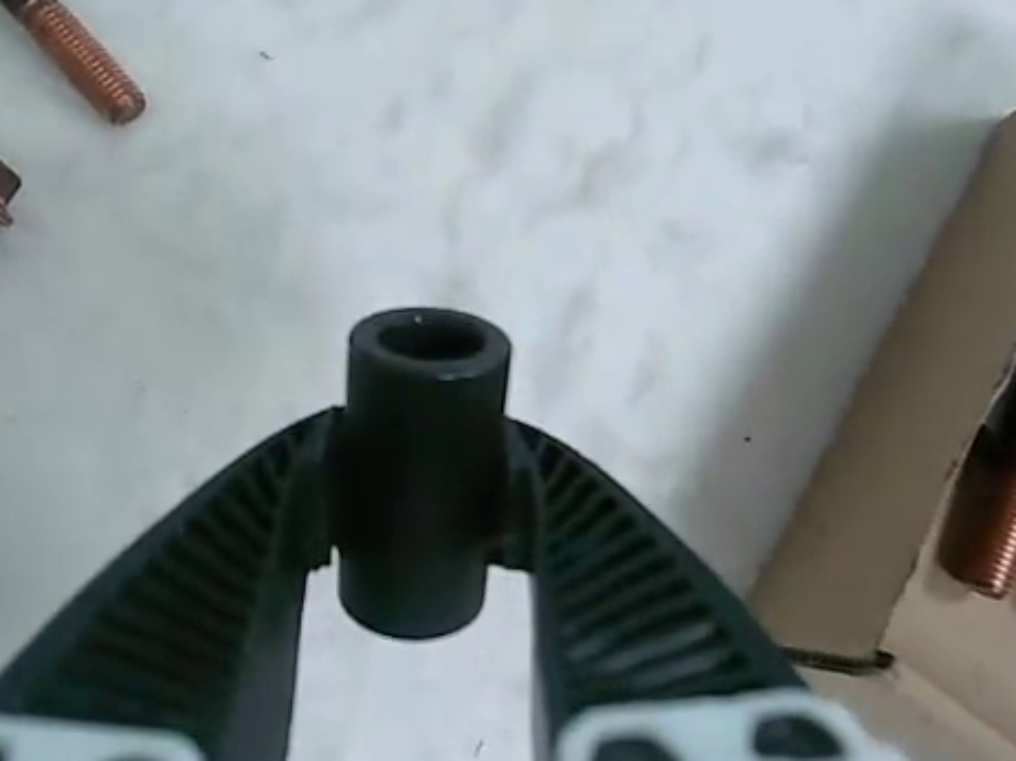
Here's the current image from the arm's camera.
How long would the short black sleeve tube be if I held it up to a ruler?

4.2 cm.

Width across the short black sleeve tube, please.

2.2 cm.

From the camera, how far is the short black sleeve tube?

11.9 cm.

